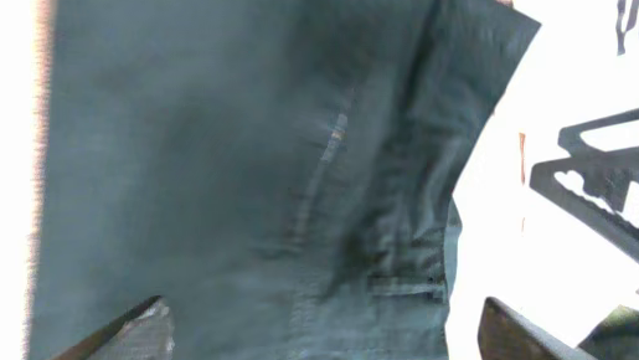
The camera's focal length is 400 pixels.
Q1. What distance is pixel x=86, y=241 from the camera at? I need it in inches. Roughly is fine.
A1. Approximately 8 in.

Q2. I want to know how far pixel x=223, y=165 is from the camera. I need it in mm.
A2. 225 mm, roughly.

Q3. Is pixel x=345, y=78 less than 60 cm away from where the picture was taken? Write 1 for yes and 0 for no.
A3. 1

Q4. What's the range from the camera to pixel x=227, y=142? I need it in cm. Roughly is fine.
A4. Maybe 22 cm.

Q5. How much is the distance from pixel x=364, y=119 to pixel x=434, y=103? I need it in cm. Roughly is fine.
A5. Around 6 cm.

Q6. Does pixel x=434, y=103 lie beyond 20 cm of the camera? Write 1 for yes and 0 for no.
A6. 1

